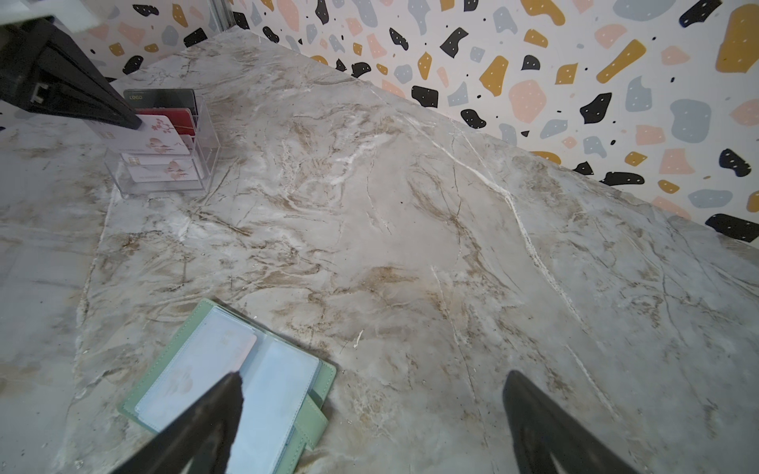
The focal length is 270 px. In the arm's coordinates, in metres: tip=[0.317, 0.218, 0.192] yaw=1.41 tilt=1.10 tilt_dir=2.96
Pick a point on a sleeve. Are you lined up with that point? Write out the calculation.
Sleeve: at (283, 394)
Spot straight below the gripper: (362, 418)
Offset right in the image ≈ -0.069 m
Offset up in the image ≈ 0.016 m
Image right, in the arm's axes = (cos(yaw), sin(yaw)) = (cos(1.41), sin(1.41)) = (0.160, 0.987)
Image up, in the arm's axes = (-sin(yaw), cos(yaw)) = (-0.987, 0.160)
Move = offset right × image right + offset up × image up = -0.069 × (0.160, 0.987) + 0.016 × (-0.987, 0.160) = (-0.027, -0.066) m
Goal = tip + move = (0.317, 0.218) + (-0.027, -0.066) = (0.290, 0.152) m
Distance to move = √((-0.027)² + (-0.066)²) = 0.071 m
Lined up (within 0.02 m)? 0.071 ≥ 0.02, so no
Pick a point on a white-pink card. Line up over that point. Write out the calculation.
White-pink card: at (162, 132)
Spot straight below the gripper: (362, 418)
Offset right in the image ≈ -0.253 m
Offset up in the image ≈ 0.275 m
Image right, in the arm's axes = (cos(yaw), sin(yaw)) = (cos(1.41), sin(1.41)) = (0.160, 0.987)
Image up, in the arm's axes = (-sin(yaw), cos(yaw)) = (-0.987, 0.160)
Move = offset right × image right + offset up × image up = -0.253 × (0.160, 0.987) + 0.275 × (-0.987, 0.160) = (-0.312, -0.206) m
Goal = tip + move = (0.317, 0.218) + (-0.312, -0.206) = (0.005, 0.012) m
Distance to move = √((-0.312)² + (-0.206)²) = 0.374 m
Lined up already (within 0.02 m)? 0.374 ≥ 0.02, so no
